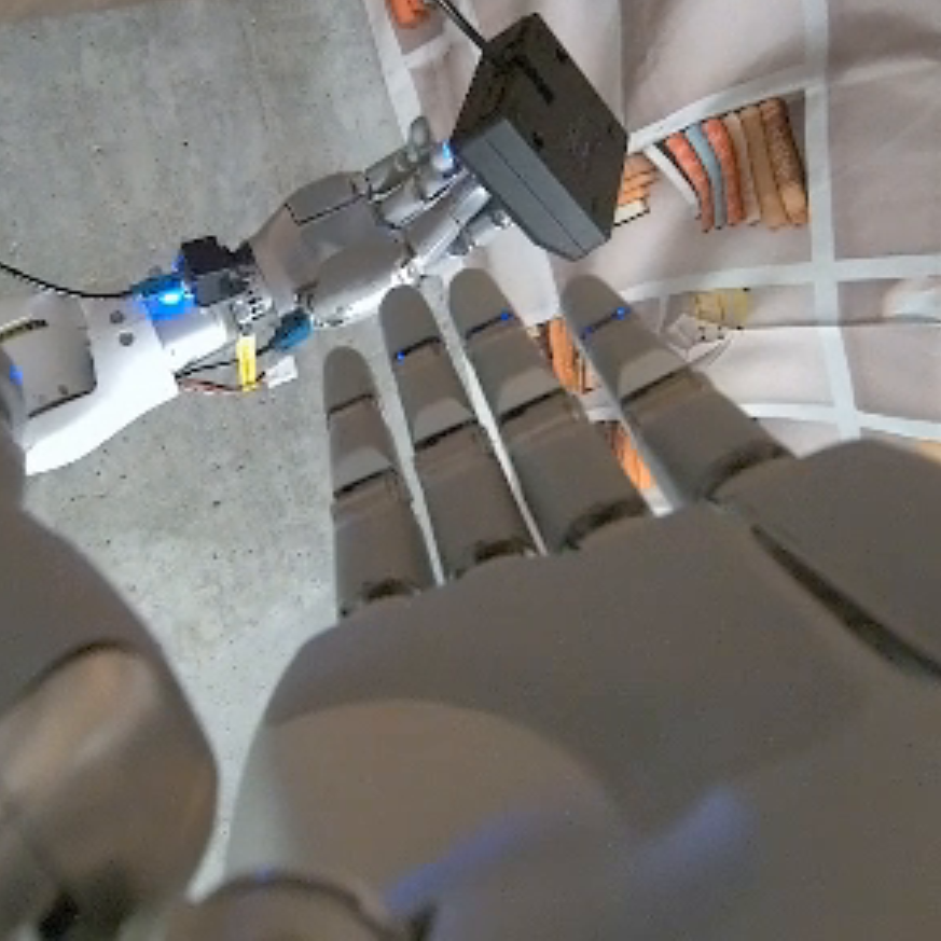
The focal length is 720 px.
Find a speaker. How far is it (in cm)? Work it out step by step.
Pixel: (538, 134)
Edge pixels: (479, 59), (607, 234)
Size in the image = √((607 - 479)² + (234 - 59)²) = 217 px
Real size ≈ 10.8 cm
Depth = focal length · real size / size in the image = 720 · 10.8 / 217 = 35.8 cm
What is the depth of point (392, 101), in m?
1.042
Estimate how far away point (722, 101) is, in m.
0.679
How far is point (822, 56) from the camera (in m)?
0.599
